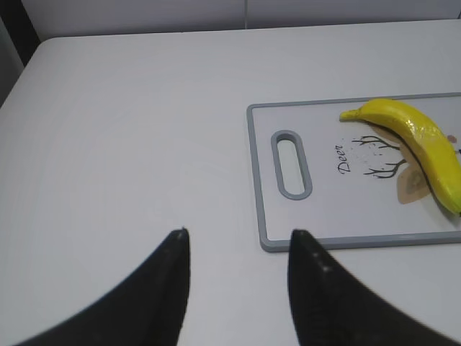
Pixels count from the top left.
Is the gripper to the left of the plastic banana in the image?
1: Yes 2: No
1

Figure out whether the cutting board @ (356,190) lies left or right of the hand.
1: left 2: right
2

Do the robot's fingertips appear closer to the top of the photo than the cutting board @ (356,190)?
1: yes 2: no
2

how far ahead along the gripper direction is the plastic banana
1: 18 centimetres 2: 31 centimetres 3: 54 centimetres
2

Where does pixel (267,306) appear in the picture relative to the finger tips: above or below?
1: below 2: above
1

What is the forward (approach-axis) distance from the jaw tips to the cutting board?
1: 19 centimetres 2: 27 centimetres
2

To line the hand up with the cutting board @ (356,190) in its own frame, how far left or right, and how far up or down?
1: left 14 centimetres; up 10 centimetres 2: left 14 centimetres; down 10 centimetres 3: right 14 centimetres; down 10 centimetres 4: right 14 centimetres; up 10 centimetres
3

